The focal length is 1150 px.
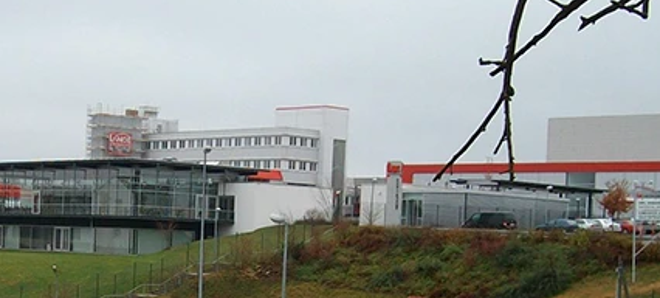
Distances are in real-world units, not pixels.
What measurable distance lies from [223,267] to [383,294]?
10.7m

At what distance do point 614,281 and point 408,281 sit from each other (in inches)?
458

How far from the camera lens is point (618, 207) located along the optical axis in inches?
2935

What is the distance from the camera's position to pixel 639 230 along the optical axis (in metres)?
71.6

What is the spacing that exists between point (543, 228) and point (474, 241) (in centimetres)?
537

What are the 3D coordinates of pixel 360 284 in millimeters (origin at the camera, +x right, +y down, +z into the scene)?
(1795, 8241, 70489)

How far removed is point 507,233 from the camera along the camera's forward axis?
71734 mm

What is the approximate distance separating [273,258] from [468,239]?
12.3 meters

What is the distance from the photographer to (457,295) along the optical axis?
67201mm

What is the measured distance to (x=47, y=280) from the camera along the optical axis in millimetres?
71354

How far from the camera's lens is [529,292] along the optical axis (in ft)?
217

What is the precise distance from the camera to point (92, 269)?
3000 inches

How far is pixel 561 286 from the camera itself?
6628 cm

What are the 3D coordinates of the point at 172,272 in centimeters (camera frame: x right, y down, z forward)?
(-988, 777, 7180)

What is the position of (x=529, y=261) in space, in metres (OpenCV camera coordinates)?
(11.42, 6.53, 68.52)

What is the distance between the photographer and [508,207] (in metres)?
80.5

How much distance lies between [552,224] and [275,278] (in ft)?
65.9

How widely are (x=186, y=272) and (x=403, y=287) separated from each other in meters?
13.1
